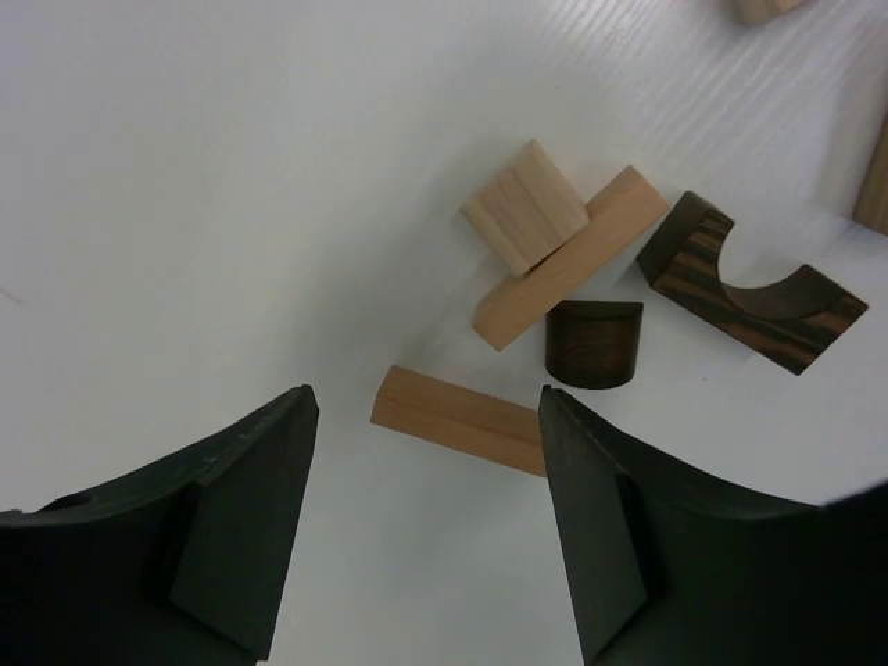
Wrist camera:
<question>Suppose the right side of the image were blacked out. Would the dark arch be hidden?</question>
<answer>yes</answer>
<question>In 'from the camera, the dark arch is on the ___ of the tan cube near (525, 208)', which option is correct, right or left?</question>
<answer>right</answer>
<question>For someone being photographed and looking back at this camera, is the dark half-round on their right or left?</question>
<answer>left</answer>
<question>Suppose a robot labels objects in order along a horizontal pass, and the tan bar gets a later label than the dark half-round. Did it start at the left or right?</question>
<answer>right</answer>
